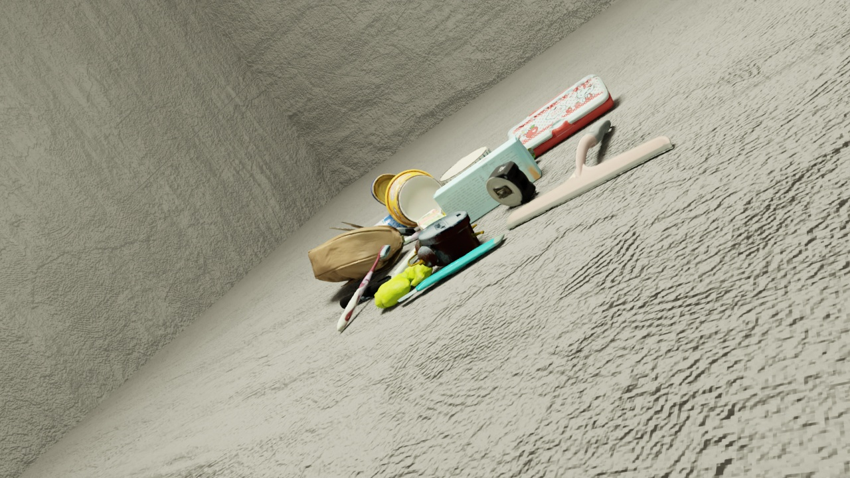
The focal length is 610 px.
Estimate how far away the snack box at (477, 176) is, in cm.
103.4
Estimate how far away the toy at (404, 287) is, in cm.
93.3
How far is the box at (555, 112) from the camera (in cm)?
112.1
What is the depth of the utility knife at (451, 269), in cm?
86.4
